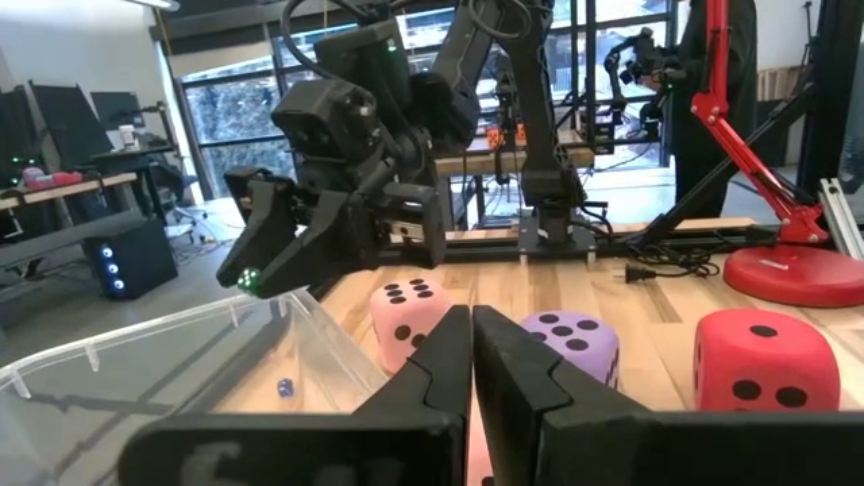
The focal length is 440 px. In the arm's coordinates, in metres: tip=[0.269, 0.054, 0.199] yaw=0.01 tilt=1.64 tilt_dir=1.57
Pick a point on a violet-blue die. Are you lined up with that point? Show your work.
Violet-blue die: at (574, 332)
Where the gripper would land if lowered straight down: below the picture
Error right in the picture ≈ 0.090 m
Error up in the picture ≈ 0.223 m
Picture right, in the arm's axes = (cos(yaw), sin(yaw)) = (cos(0.01), sin(0.01)) = (1.000, 0.010)
Picture up, in the arm's axes = (-sin(yaw), cos(yaw)) = (-0.010, 1.000)
Move = error right · picture right + error up · picture up = 0.090 · (1.000, 0.010) + 0.223 · (-0.010, 1.000) = (0.088, 0.224) m
Target = tip + move = (0.269, 0.054) + (0.088, 0.224) = (0.357, 0.278) m
Length of the move = √(0.088² + 0.224²) = 0.241 m
Lined up (within 0.02 m)? 0.241 ≥ 0.02, so no
